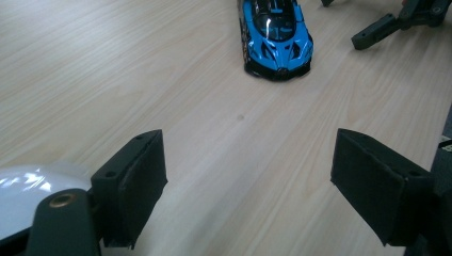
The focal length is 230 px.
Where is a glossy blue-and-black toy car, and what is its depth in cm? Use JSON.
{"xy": [276, 40], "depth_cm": 22.5}
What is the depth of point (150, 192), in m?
0.079
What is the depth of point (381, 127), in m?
0.209
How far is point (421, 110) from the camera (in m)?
0.221
